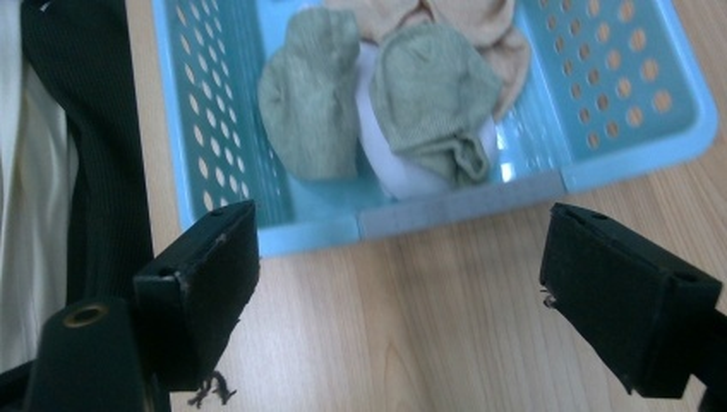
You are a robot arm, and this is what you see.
What's the camera depth reading for the blue basket at (446, 210)?

About 14.0 centimeters.

What's the as-the-crow-flies distance from the spot at (474, 145) to the beige sock at (479, 26)?

Roughly 9.5 centimeters.

Is the camera more than 10 centimeters away from the beige sock at (479, 26)?

Yes.

How far apart, point to point, are the white sock at (402, 175) and the blue basket at (446, 210)?

Approximately 6.0 centimeters.

